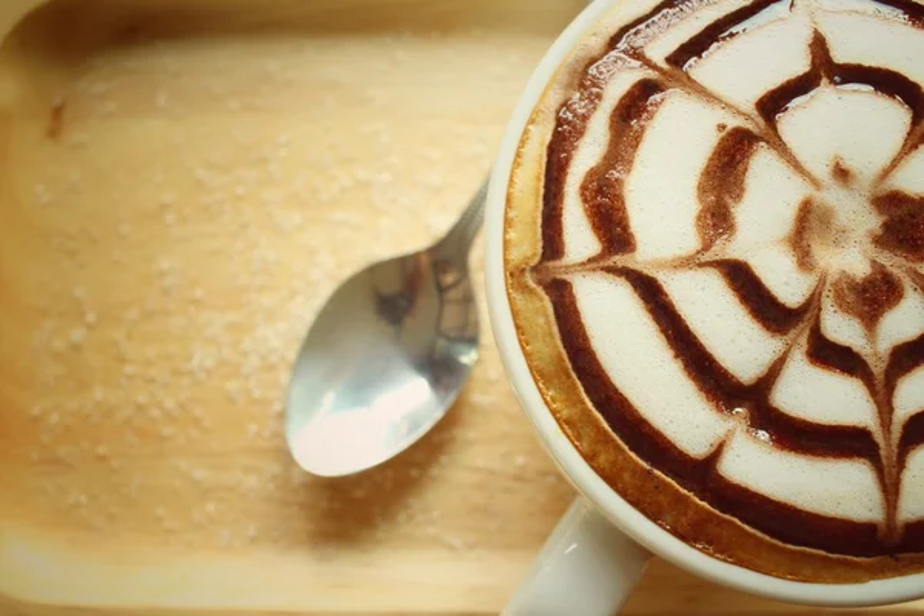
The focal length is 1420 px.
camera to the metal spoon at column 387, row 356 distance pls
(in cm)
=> 26.5 cm
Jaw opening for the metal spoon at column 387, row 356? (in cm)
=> 3.0 cm
